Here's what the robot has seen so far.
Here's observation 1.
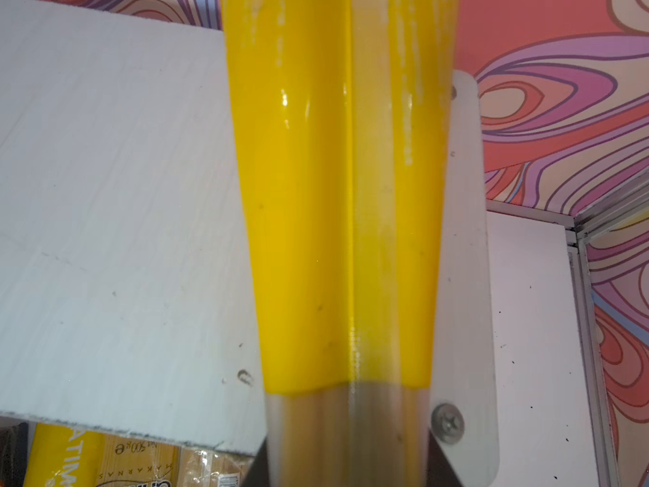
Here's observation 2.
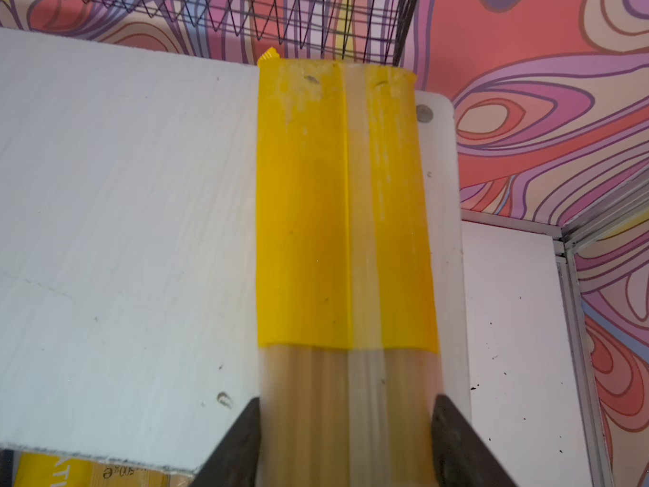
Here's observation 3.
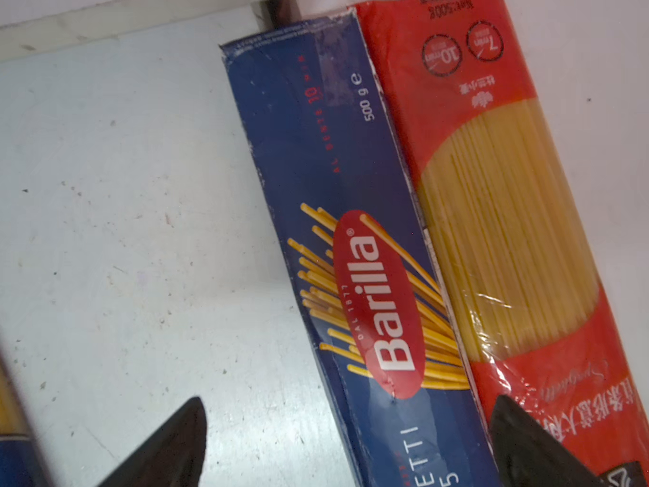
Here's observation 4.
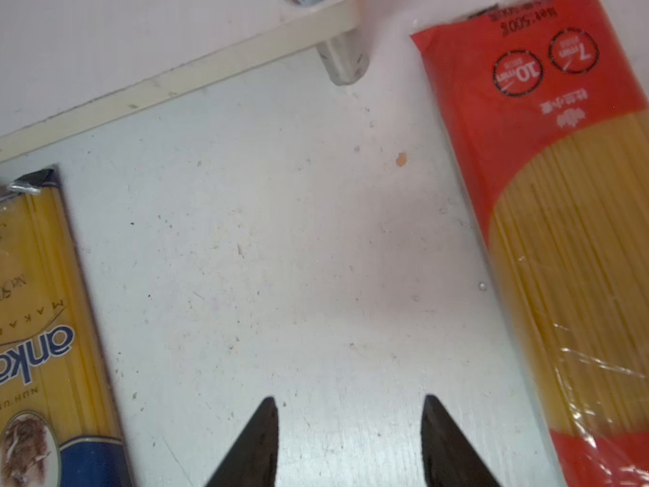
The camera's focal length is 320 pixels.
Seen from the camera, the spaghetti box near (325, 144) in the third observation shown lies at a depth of 150 millimetres.
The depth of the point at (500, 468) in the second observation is 65 millimetres.
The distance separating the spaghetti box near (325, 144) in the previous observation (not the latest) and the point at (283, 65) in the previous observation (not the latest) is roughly 42 millimetres.
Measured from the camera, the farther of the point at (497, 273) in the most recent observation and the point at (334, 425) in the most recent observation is the point at (334, 425) in the most recent observation.
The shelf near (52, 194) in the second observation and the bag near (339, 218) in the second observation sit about 145 millimetres from each other.
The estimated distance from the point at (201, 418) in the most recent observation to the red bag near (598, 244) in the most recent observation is 224 millimetres.
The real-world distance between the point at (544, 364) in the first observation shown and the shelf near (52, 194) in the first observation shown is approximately 575 millimetres.
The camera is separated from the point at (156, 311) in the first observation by 136 millimetres.
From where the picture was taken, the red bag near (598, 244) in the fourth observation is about 125 millimetres away.
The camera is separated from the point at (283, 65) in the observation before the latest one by 154 millimetres.
